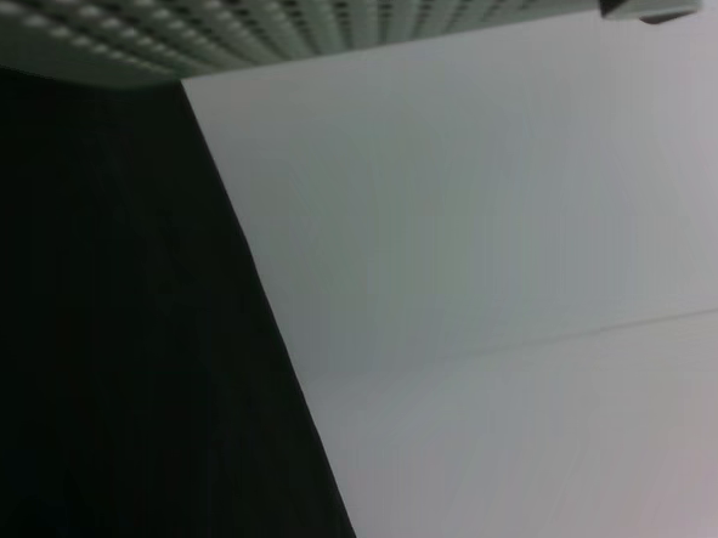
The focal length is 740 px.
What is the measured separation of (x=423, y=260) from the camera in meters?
0.539

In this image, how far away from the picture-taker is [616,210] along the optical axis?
535 millimetres

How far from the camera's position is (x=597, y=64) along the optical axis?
46.0cm

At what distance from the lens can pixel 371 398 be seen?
24.85 inches

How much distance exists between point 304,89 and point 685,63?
240mm

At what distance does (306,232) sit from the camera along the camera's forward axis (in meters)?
0.510

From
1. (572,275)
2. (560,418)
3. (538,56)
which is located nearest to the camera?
(538,56)

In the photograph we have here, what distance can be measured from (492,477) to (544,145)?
37.5 cm

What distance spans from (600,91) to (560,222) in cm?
10.1

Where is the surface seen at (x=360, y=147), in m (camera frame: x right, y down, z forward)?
(0.001, -0.077, 0.472)

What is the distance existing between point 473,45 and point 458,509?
49.6 cm

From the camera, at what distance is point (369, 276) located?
1.781 ft

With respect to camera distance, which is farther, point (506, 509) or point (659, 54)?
point (506, 509)

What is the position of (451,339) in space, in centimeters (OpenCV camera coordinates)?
(7.5, 5.7, 59.6)

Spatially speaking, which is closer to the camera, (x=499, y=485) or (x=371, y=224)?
(x=371, y=224)

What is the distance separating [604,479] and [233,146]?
523 mm

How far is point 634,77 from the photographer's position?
1.540ft

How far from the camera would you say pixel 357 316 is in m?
0.568

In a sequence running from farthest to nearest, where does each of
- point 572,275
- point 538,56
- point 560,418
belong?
point 560,418, point 572,275, point 538,56

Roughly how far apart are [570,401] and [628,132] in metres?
0.274

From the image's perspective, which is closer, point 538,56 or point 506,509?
point 538,56

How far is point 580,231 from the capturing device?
542mm

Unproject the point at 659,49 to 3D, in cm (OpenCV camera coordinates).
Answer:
(18.4, -13.5, 46.0)
